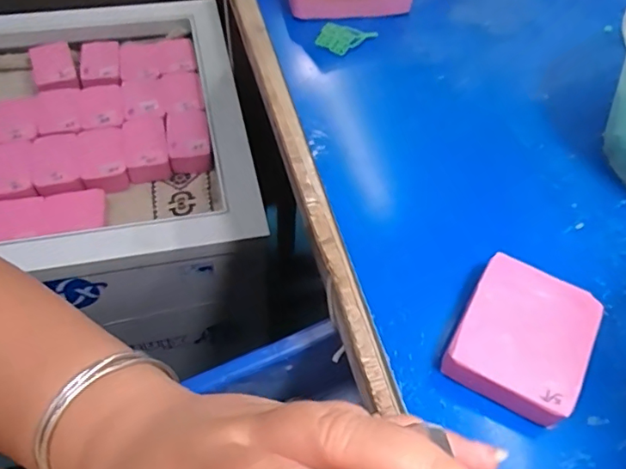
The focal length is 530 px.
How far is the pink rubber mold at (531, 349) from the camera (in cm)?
25.9
